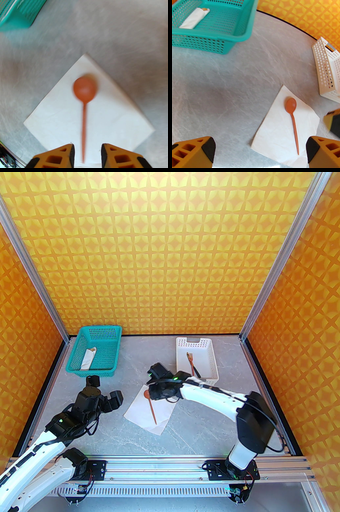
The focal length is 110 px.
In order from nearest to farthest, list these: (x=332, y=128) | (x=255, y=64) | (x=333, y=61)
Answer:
(x=332, y=128) < (x=255, y=64) < (x=333, y=61)

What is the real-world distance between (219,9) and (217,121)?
42.8cm

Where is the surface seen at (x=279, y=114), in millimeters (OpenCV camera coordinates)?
(64, 80, 283)

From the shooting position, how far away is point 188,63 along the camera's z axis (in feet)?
0.796

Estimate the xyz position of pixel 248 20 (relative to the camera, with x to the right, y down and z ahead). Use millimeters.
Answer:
(-20, -155, 234)

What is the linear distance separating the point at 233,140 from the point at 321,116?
319mm

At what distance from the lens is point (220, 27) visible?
32.2 centimetres

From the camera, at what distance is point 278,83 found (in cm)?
32.0

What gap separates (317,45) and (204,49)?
0.475m

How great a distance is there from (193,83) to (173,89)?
5.8cm

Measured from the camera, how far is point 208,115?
220mm

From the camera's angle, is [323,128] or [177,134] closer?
[177,134]

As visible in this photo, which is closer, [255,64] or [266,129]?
[266,129]

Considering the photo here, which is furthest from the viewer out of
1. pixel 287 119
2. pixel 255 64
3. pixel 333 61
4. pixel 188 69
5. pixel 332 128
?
pixel 333 61

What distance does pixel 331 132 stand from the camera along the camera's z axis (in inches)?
6.32

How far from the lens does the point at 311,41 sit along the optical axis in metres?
0.517

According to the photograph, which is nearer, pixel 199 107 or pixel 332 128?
pixel 332 128

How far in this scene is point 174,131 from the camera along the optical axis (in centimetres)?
17.4

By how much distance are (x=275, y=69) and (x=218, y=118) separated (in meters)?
0.219

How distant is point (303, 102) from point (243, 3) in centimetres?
46.7

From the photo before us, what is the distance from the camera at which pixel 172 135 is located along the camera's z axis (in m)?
0.167

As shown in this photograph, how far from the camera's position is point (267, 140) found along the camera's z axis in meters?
0.244

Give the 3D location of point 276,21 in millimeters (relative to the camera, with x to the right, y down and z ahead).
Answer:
(96, -301, 456)
